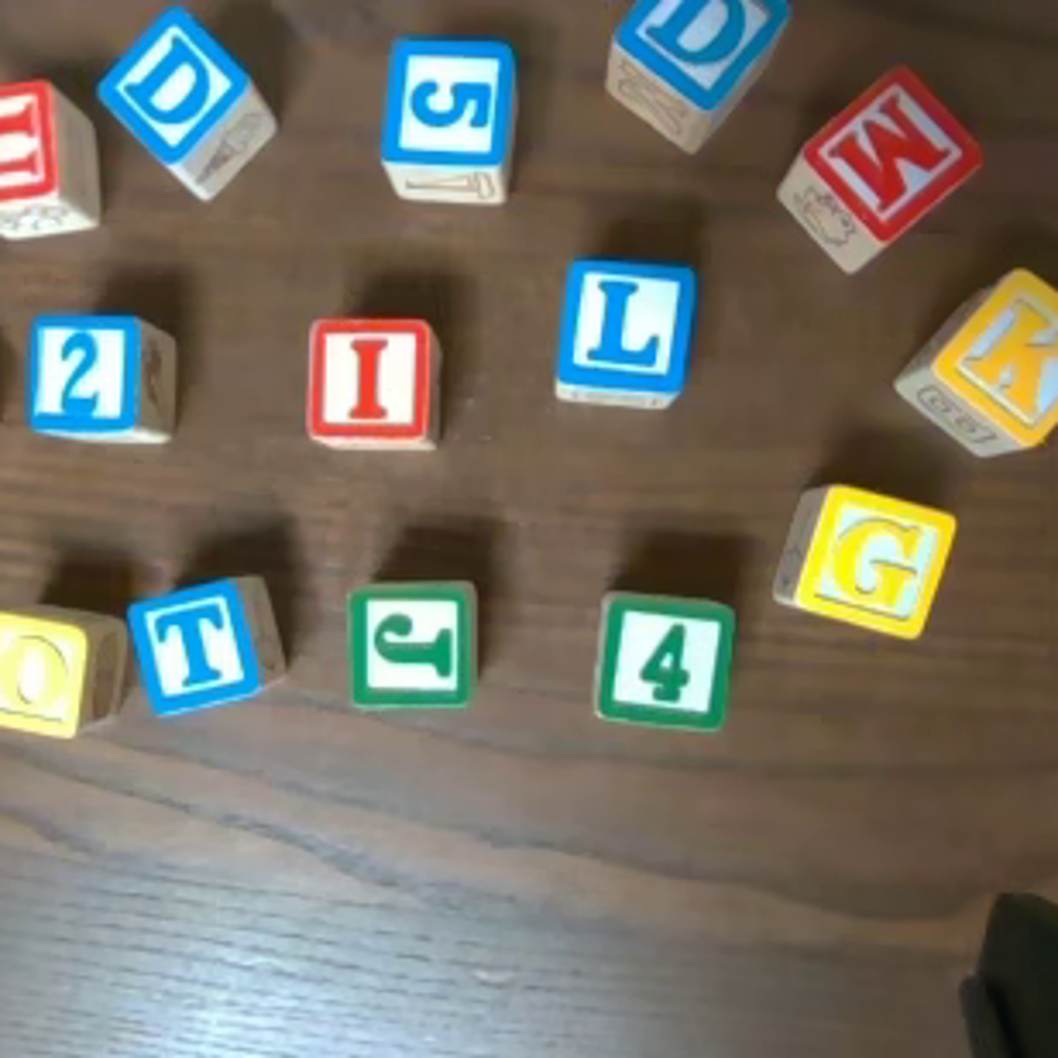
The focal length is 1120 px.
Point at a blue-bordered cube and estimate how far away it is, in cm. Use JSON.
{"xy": [455, 73], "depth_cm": 26.8}
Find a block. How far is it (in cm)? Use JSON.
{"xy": [1018, 355], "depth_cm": 25.3}
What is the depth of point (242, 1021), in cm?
32.4
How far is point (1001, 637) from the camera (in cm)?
28.5
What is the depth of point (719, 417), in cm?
29.3
